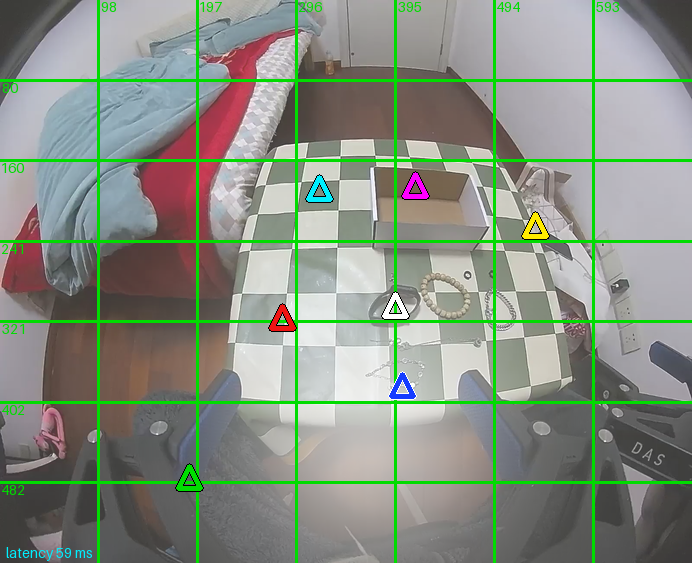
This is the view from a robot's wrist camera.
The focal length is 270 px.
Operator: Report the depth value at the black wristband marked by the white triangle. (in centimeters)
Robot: 37.8 centimeters
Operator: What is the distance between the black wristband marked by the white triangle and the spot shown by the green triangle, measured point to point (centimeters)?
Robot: 34.4 centimeters
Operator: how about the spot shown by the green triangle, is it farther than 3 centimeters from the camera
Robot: yes
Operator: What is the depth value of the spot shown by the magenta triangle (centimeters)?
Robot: 42.5 centimeters
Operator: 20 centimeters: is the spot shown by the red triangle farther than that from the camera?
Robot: yes
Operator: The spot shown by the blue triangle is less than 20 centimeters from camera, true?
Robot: no
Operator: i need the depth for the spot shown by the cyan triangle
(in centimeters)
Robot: 47.1 centimeters
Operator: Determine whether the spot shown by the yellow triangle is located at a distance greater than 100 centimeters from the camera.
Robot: no
